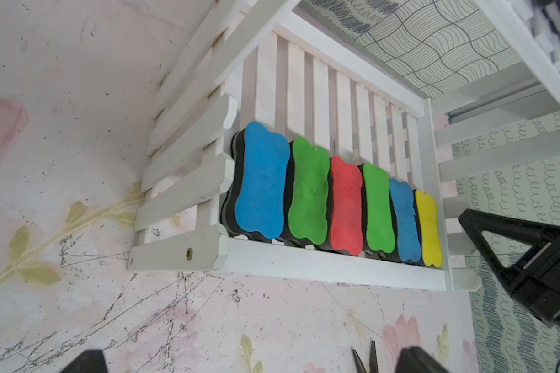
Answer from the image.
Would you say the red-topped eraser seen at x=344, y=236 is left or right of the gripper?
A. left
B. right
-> B
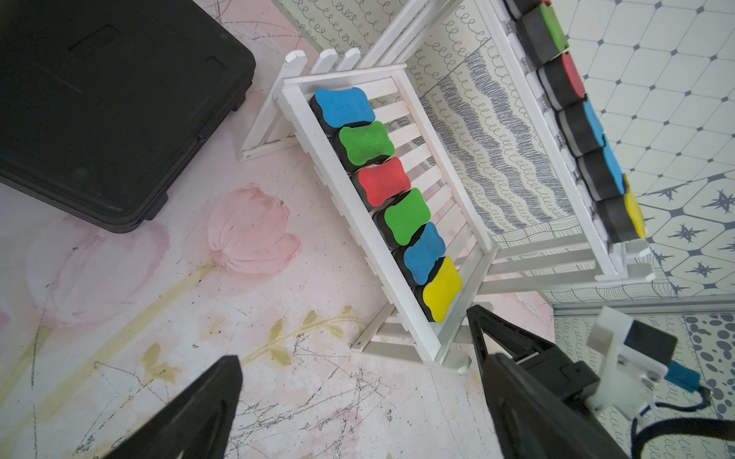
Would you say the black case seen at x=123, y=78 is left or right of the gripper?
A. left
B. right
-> A
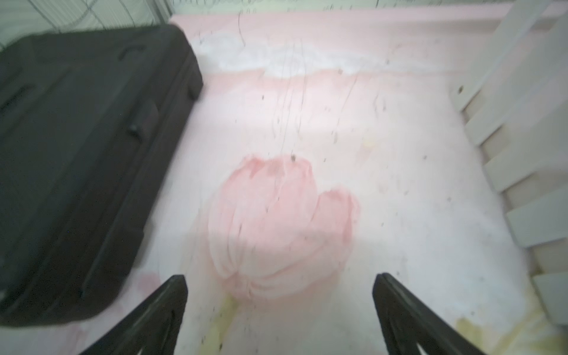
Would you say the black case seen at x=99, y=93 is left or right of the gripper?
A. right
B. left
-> B
